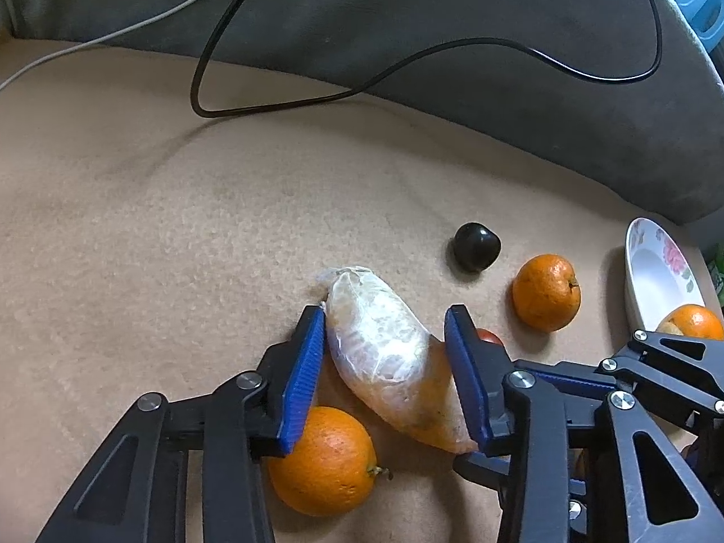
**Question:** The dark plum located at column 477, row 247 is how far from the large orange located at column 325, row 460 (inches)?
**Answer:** 5

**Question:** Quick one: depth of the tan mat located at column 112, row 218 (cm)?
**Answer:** 11

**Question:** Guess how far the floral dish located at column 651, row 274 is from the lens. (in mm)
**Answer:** 257

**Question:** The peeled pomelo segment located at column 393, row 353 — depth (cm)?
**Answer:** 11

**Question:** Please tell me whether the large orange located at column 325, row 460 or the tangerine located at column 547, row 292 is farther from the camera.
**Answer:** tangerine

